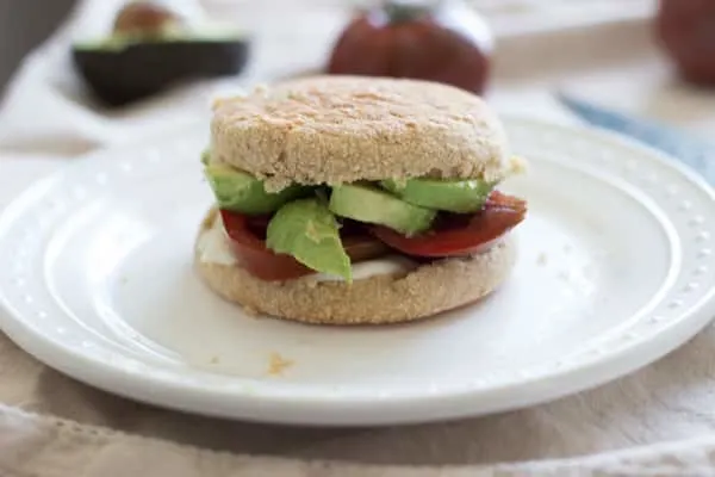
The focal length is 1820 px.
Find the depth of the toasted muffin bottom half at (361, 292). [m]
About 0.54m.
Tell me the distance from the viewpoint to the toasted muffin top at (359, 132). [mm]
About 529mm.
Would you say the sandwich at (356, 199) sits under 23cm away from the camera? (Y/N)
N.
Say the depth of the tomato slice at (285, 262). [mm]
About 539mm.
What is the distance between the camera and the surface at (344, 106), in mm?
About 552mm.
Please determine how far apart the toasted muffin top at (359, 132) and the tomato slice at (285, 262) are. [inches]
About 2in.
